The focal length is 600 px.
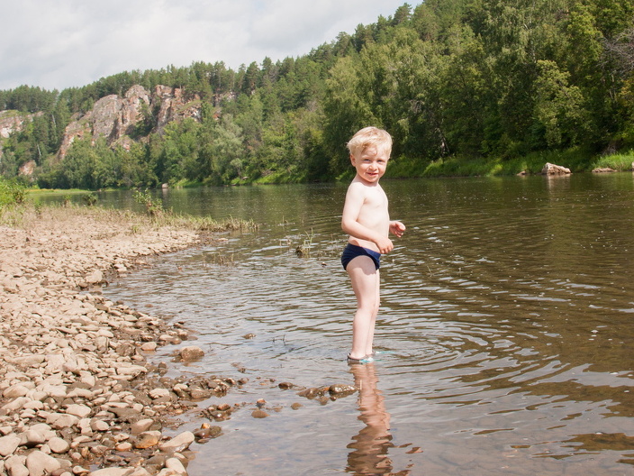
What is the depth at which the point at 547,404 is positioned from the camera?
4.93m

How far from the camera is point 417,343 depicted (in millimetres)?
7077

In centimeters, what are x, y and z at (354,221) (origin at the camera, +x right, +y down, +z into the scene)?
(38, -17, 603)

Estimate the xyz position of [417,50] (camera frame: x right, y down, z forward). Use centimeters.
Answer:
(1247, -2333, 7436)

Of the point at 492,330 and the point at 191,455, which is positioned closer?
the point at 191,455

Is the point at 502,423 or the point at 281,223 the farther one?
the point at 281,223

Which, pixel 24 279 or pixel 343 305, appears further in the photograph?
pixel 24 279

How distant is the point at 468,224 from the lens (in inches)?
749

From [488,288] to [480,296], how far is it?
51 cm

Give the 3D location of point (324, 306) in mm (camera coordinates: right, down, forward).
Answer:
(121, 1094, 9480)

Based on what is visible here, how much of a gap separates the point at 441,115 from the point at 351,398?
68.0m

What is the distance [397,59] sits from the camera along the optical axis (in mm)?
75071

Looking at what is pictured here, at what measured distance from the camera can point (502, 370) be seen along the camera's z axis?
5894mm

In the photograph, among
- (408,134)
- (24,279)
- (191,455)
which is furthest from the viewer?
(408,134)

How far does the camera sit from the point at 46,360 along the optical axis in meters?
6.54

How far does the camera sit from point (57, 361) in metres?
6.41

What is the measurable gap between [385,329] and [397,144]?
6969 centimetres

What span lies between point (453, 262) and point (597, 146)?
4304 centimetres

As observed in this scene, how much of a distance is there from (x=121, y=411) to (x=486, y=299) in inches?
224

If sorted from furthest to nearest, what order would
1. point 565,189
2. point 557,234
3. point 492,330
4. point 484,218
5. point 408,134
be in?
point 408,134, point 565,189, point 484,218, point 557,234, point 492,330

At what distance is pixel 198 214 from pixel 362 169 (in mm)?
31658

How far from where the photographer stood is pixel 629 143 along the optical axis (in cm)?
4597

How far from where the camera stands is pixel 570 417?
15.2 ft
